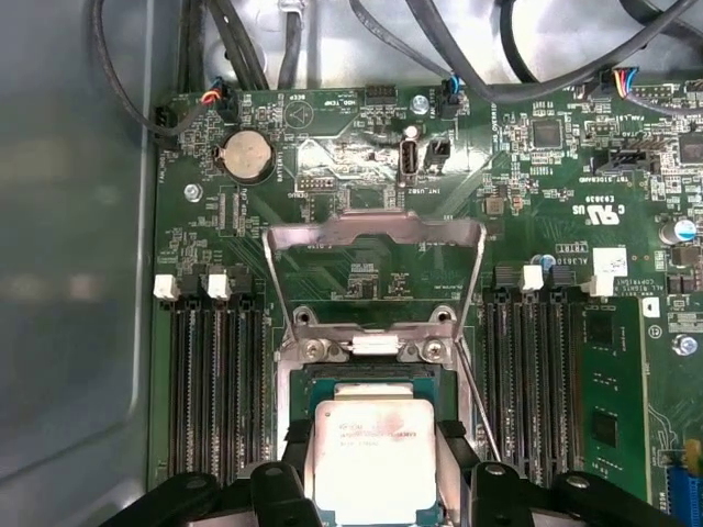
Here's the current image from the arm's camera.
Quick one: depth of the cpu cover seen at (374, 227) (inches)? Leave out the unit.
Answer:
7
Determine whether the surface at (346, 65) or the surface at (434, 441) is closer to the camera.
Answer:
surface at (434, 441)
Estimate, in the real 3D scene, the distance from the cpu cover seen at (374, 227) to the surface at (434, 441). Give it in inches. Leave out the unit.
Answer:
3
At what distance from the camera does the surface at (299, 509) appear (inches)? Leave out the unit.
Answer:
4
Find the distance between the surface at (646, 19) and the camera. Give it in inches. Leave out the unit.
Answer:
7
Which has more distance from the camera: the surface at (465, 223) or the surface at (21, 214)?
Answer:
surface at (465, 223)
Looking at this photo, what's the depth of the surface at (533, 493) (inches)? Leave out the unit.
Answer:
4
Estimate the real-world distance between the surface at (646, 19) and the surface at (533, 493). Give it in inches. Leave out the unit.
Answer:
7
